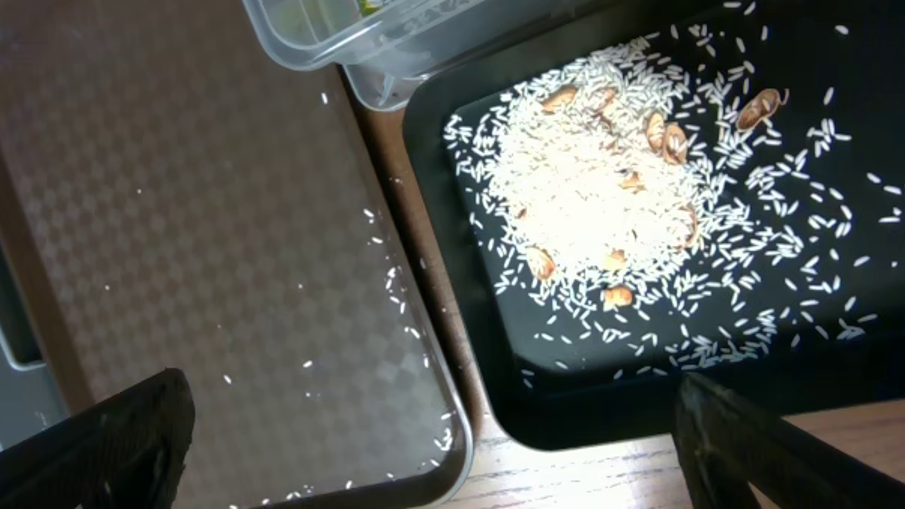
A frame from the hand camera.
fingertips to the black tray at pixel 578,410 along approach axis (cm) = 12
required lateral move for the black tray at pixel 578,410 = right
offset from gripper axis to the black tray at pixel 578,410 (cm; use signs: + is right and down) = (8, 12)
